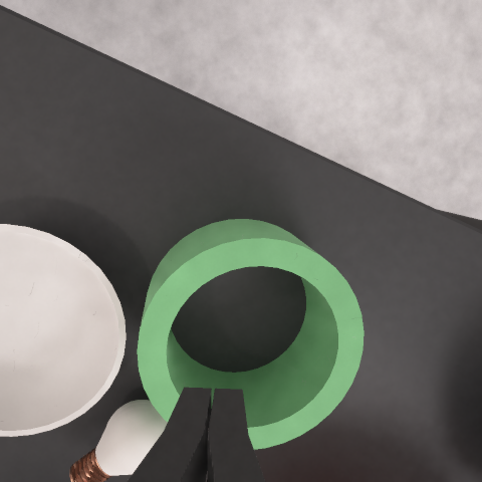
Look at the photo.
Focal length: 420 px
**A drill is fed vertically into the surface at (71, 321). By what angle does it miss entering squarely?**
0°.

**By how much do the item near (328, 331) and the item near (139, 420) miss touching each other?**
0.5 in.

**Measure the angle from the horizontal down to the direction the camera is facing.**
75°.

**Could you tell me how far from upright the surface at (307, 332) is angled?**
0°.

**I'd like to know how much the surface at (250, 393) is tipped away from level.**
90°.

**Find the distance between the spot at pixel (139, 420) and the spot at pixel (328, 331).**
4.0 in.

